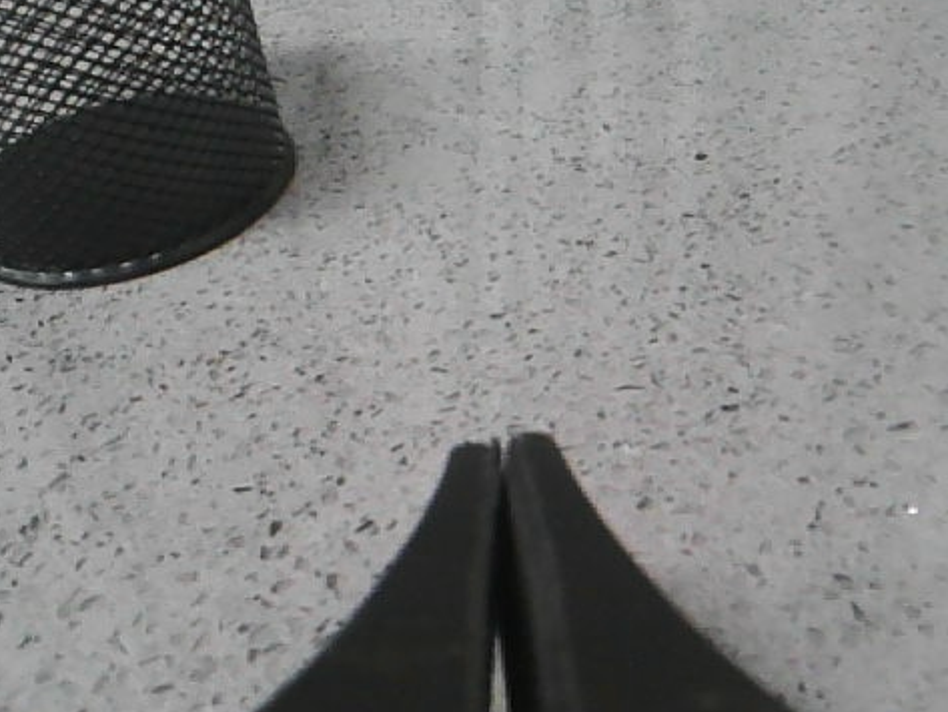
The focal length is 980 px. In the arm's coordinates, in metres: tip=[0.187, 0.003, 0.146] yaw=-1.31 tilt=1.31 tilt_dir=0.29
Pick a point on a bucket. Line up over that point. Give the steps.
Bucket: pixel (63, 29)
Where the gripper would land: (545, 677)
Offset right in the picture ~ -0.081 m
Offset up in the picture ~ 0.103 m
Picture right, in the arm's axes = (cos(yaw), sin(yaw)) = (cos(-1.31), sin(-1.31)) = (0.258, -0.966)
Picture up, in the arm's axes = (-sin(yaw), cos(yaw)) = (0.966, 0.258)
Move = offset right * picture right + offset up * picture up = -0.081 * (0.258, -0.966) + 0.103 * (0.966, 0.258) = (0.079, 0.105) m
Target = tip + move = (0.187, 0.003) + (0.079, 0.105) = (0.266, 0.108) m
Length of the move = sqrt(0.079**2 + 0.105**2) = 0.131 m
Lined up before moving (within 0.02 m)? 0.131 >= 0.02, so no
